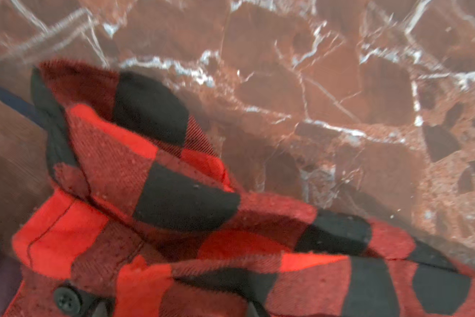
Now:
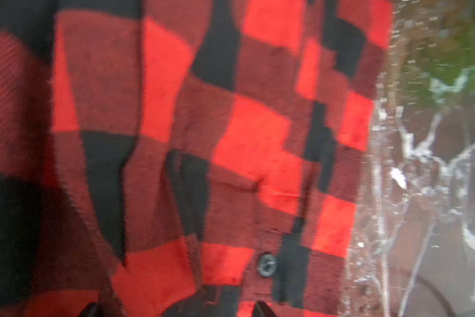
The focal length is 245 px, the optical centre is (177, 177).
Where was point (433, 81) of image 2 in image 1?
out of view
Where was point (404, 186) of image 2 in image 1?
out of view
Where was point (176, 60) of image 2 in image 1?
out of view
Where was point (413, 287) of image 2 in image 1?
out of view
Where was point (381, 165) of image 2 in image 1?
out of view
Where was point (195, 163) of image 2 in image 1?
out of view
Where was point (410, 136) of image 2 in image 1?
out of view
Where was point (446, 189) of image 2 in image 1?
out of view
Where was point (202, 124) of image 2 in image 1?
out of view
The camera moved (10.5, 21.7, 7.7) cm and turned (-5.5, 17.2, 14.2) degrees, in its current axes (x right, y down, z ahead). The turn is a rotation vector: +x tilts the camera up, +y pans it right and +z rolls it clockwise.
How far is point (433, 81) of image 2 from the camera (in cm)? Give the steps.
In image 1: out of view, so can't triangulate
Depth by eye ≈ 25.5 cm
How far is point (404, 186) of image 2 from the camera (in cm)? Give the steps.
In image 1: out of view, so can't triangulate
Depth by eye ≈ 23.6 cm
